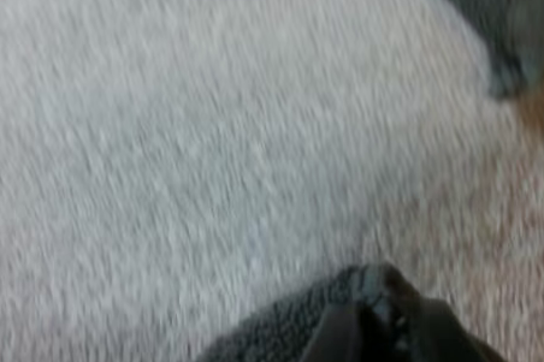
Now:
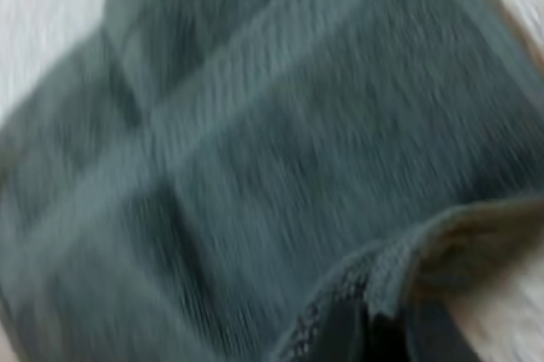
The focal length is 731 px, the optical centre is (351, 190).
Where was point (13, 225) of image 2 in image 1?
out of view
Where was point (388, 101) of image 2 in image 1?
out of view
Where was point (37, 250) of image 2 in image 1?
out of view
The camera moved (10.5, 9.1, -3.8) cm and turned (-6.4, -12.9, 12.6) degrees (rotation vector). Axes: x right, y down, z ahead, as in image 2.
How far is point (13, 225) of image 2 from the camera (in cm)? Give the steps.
Match in image 1: out of view, so can't triangulate
Depth by eye ≈ 37.9 cm
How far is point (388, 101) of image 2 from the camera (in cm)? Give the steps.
Match in image 1: out of view, so can't triangulate
Depth by eye ≈ 26.4 cm
